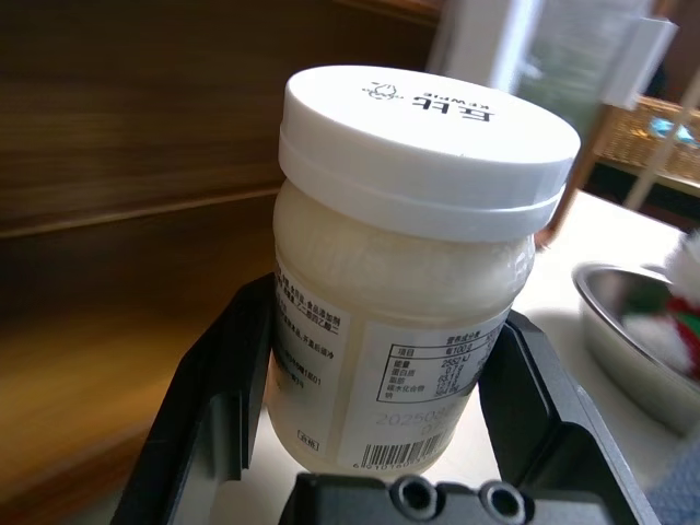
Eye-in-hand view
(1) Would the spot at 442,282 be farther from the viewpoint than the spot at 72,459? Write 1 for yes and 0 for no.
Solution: 0
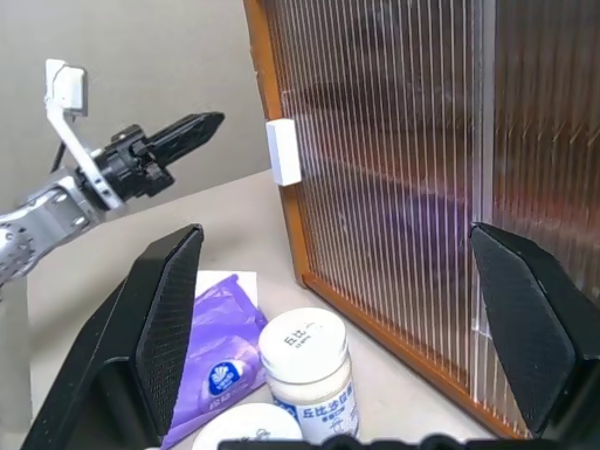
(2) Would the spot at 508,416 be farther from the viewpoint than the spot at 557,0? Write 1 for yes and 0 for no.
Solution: 1
